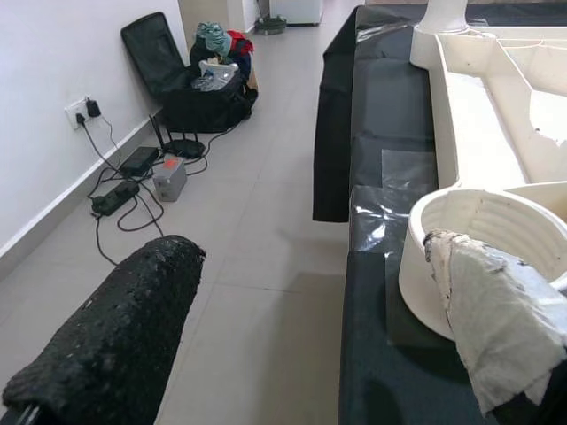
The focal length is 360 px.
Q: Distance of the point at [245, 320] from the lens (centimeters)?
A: Around 95.6 centimeters.
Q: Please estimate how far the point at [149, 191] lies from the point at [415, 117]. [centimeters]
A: Around 132.1 centimeters.
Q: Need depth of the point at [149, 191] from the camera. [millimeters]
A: Around 1442 millimeters.
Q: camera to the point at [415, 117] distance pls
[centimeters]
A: Around 30.6 centimeters.
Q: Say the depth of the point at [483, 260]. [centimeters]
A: Around 7.8 centimeters.
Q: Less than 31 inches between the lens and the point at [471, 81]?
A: Yes.
